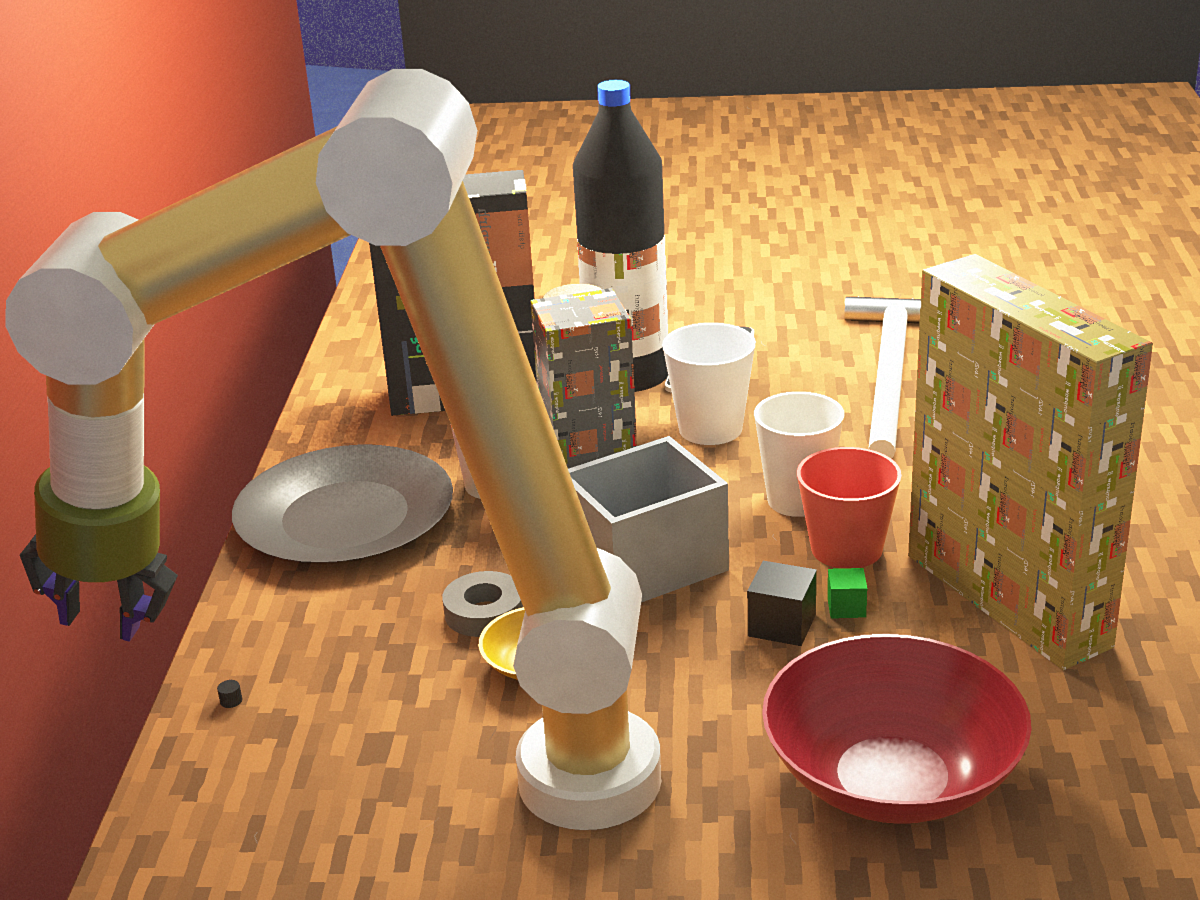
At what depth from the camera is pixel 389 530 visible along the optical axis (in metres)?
1.54

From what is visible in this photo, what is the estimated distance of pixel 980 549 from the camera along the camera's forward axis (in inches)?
54.17

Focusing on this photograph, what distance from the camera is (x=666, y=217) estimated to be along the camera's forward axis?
214.8 centimetres

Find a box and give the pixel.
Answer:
(1026, 454)

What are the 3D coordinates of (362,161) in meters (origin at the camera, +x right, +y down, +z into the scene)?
(-0.134, -0.163, 0.966)

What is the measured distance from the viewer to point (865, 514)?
1.42 meters

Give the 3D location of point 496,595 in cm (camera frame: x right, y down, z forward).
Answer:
(-8.7, 12.3, 143.9)

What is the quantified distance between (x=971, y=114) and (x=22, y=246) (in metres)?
1.40

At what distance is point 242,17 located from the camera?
7.321 feet

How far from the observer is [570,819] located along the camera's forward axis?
119.2 cm

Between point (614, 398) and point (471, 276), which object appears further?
point (614, 398)

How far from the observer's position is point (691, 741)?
50.28 inches

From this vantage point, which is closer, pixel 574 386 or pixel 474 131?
pixel 474 131

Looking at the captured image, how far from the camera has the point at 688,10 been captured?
2.48m

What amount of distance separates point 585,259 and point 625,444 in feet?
0.84

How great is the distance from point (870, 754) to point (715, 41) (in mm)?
1493

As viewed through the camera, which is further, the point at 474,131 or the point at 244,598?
the point at 244,598

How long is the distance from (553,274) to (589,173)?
377mm
